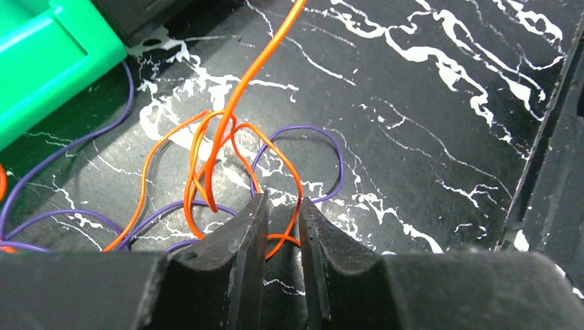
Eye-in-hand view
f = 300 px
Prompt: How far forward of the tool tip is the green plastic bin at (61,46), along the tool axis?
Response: 44 mm

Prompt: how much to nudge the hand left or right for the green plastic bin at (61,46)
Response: Left: 98 mm

